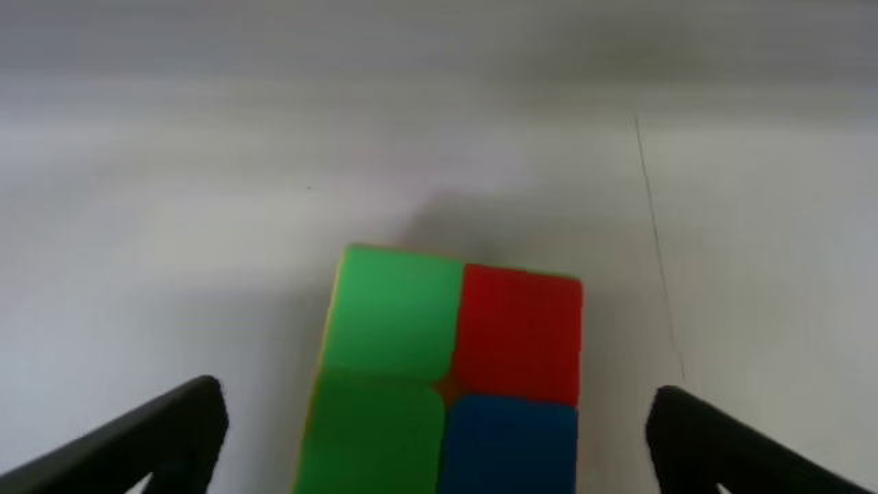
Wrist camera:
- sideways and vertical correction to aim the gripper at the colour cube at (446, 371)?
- right: 2 millimetres; up: 3 millimetres
